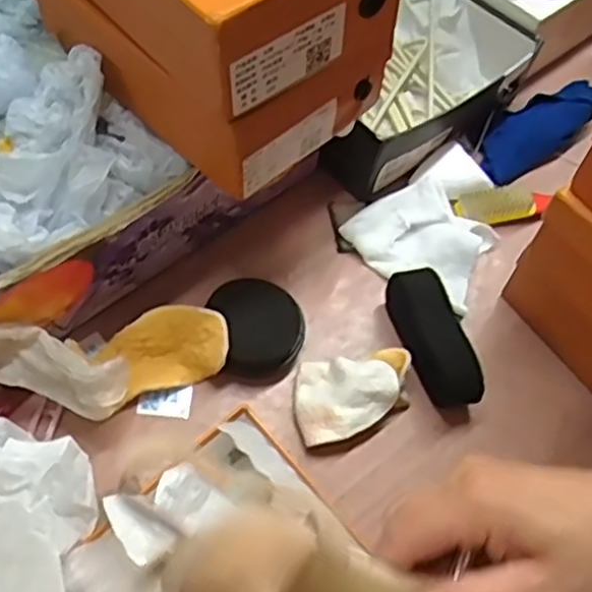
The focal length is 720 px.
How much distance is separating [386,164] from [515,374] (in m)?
0.237

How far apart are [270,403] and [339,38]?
320mm

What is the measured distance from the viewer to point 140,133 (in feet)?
1.985

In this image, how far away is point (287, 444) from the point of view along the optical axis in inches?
25.24

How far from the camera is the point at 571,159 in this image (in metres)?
0.814

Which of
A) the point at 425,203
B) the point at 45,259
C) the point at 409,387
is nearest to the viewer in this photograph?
the point at 45,259

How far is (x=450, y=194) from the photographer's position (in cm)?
75.6

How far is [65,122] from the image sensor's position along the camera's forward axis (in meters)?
0.582

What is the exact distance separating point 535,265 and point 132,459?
38.5 cm

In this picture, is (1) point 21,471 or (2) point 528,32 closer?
(1) point 21,471

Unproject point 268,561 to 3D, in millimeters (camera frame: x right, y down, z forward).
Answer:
(-11, 98, 276)

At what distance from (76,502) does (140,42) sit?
33.9 cm

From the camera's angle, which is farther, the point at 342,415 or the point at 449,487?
the point at 342,415

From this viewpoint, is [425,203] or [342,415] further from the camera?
[425,203]

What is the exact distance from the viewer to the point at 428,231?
29.02 inches

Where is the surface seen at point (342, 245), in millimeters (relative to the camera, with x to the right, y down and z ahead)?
(46, -52, 734)

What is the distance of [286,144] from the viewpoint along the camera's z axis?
57.1 centimetres

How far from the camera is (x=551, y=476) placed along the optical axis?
0.350 m

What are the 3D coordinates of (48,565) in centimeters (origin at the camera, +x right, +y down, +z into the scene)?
(-15.7, 16.9, 46.2)

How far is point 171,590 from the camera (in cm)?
28.0

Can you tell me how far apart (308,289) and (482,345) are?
0.552 ft

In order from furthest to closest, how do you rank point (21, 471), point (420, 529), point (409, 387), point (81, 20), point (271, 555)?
point (409, 387)
point (81, 20)
point (21, 471)
point (420, 529)
point (271, 555)

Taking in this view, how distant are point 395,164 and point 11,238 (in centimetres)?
38.9
